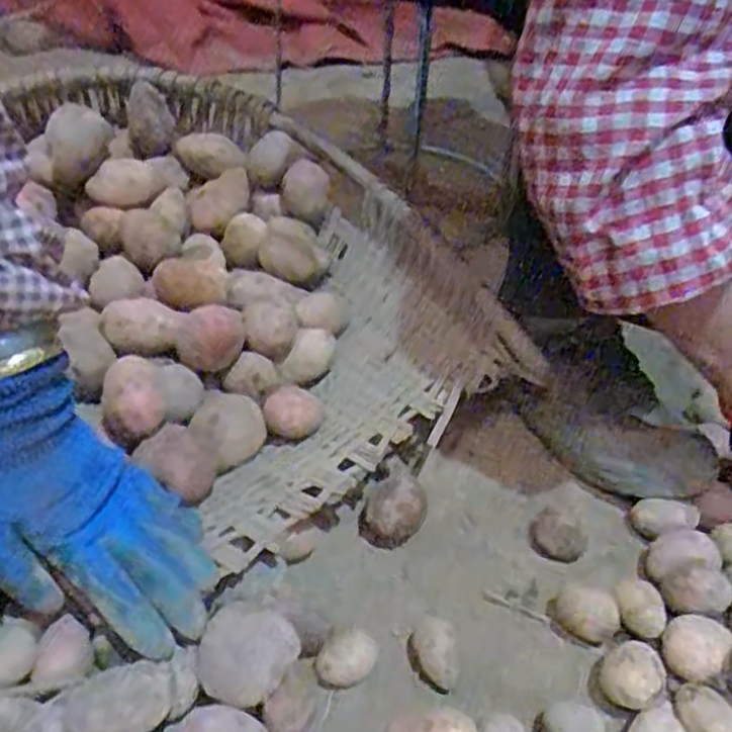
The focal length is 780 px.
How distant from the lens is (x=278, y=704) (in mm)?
445

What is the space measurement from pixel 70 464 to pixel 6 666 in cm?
11.8

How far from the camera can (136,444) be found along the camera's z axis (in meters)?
0.536

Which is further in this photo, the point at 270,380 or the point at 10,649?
the point at 270,380

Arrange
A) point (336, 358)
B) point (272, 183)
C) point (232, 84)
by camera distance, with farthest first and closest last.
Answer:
point (232, 84) > point (272, 183) > point (336, 358)

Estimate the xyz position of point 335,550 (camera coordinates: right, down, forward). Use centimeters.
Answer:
(-2.2, 13.4, 56.6)

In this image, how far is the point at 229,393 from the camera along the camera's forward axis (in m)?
0.604

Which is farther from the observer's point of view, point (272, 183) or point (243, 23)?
point (243, 23)

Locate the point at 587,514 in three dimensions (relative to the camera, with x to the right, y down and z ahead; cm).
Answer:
(16.4, 10.9, 57.4)

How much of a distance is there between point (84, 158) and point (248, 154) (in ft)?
0.558

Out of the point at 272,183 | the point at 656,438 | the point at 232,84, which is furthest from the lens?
the point at 232,84

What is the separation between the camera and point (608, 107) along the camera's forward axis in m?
0.413

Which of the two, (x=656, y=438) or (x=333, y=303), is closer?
(x=656, y=438)

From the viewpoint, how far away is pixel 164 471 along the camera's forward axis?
528 millimetres

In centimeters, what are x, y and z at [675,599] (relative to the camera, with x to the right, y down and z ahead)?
(20.3, 15.2, 50.9)

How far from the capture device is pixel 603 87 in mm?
399

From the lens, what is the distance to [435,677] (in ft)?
1.575

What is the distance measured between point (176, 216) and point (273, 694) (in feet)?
1.570

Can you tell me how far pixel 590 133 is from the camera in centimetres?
43.3

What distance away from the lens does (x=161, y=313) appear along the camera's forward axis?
0.618 meters

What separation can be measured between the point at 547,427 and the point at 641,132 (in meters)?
0.269

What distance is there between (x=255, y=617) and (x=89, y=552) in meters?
0.102

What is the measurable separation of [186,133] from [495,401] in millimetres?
455
